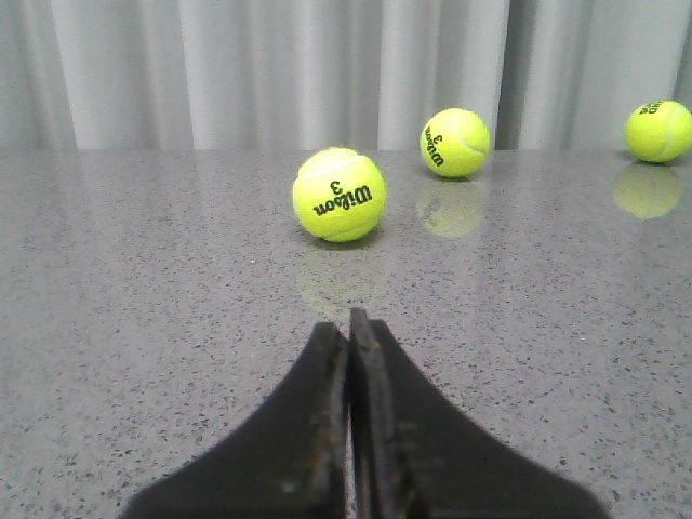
Euclidean distance the grey table @ (130, 324) to the spot at (215, 387) (millimeters):
77
Euclidean distance the spot at (427, 422) to the spot at (427, 97) (millimeters):
593
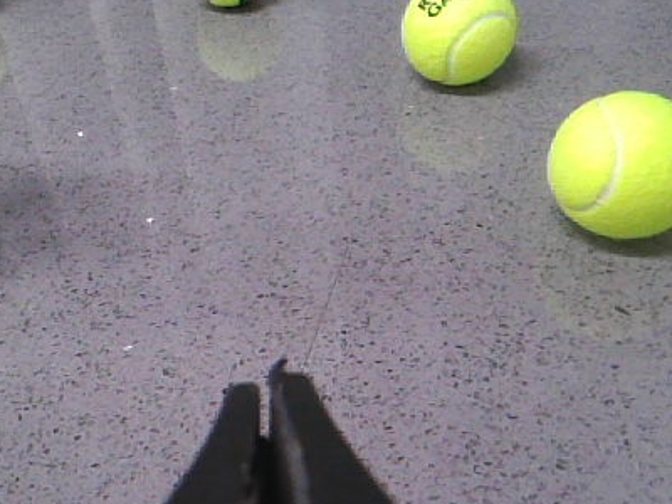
Euclidean distance the spot at (293, 432) to the spot at (519, 333) (millimeters):
263
Euclidean distance the spot at (496, 2) to the spot at (435, 83) (millimeters):
61
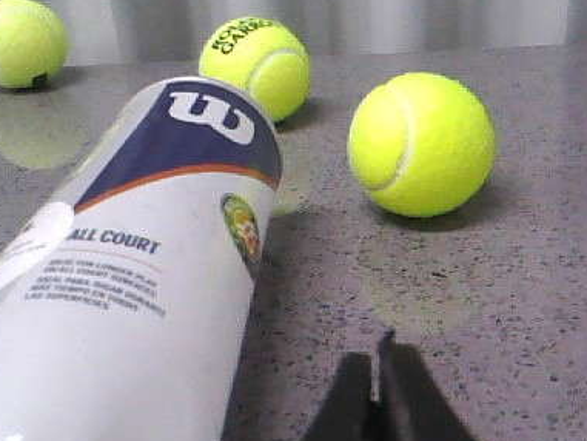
Euclidean distance the spot at (50, 47) to the ball @ (421, 147) (millimeters):
352
Euclidean distance the spot at (529, 59) to the can @ (111, 326) (millimeters):
479
